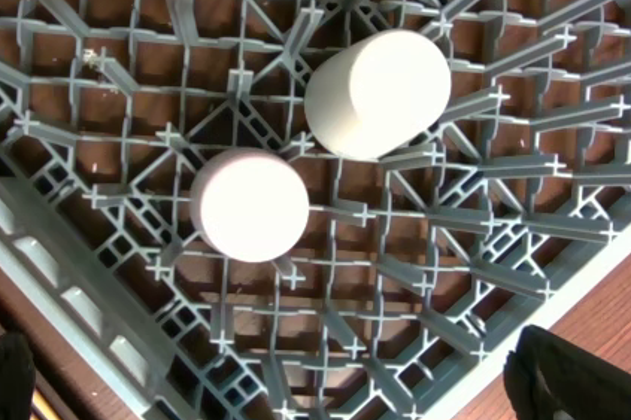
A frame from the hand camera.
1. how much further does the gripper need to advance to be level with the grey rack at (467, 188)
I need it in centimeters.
25.4 cm.
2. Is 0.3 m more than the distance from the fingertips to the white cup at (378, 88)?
Yes.
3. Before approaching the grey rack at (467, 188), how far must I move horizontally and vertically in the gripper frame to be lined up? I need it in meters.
0.149 m right, 0.071 m down.
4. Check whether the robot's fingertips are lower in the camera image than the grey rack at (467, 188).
Yes.
